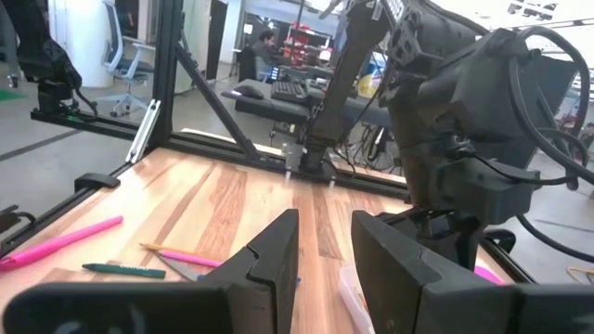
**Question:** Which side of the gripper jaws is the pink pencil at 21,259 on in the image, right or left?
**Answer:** Left

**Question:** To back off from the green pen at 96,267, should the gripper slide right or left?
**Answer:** Right

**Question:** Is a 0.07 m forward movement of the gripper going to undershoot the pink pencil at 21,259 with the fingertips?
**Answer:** Yes

